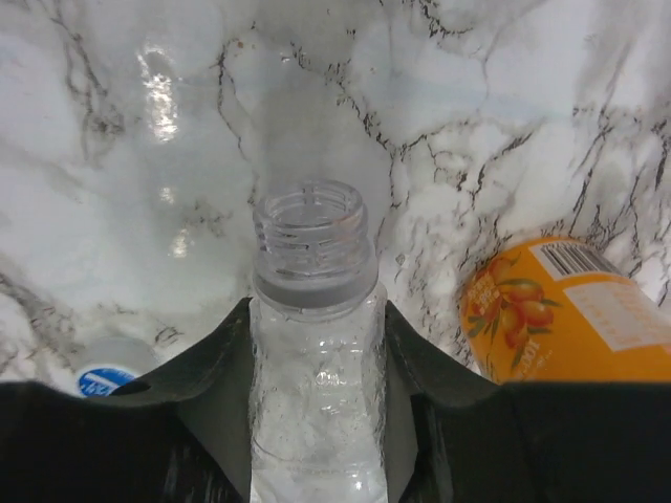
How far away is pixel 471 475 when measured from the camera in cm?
4.4

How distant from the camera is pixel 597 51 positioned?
12.1 cm

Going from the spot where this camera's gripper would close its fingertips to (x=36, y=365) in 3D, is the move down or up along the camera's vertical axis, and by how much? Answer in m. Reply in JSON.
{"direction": "down", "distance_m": 0.028}

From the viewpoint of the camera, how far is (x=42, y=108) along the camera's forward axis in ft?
0.382

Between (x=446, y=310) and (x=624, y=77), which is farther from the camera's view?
(x=446, y=310)

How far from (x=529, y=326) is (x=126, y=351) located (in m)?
0.155

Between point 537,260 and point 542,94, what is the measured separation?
0.184 feet

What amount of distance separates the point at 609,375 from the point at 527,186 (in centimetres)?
6.8

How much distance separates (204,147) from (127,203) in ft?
0.112

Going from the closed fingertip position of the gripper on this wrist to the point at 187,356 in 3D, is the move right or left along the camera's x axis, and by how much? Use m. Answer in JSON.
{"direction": "left", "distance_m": 0.028}

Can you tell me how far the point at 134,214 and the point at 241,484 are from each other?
3.64 inches

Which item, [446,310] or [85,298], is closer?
[85,298]

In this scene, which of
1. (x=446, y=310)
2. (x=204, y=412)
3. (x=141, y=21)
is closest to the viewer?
(x=204, y=412)

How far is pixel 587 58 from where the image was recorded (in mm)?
122

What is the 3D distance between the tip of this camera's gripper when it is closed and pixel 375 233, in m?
0.034

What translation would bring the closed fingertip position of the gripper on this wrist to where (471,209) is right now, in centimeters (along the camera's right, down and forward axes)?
(5.4, -3.6, 0.0)

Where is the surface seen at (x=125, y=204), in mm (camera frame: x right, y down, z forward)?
(-71, -16, 136)

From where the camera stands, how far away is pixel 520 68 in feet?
0.401

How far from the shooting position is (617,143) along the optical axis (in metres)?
0.139

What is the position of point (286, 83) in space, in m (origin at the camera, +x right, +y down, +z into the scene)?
(-0.015, -0.049, 0.119)

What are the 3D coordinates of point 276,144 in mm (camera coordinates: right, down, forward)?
(-19, -34, 129)

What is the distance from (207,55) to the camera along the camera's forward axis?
11.3 centimetres

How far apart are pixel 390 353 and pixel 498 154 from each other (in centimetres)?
8.3

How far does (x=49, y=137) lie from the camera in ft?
0.398

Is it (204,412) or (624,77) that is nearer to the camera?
(204,412)

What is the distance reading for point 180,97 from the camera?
0.388 ft

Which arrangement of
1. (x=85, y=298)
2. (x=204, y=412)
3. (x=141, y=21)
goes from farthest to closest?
1. (x=85, y=298)
2. (x=141, y=21)
3. (x=204, y=412)
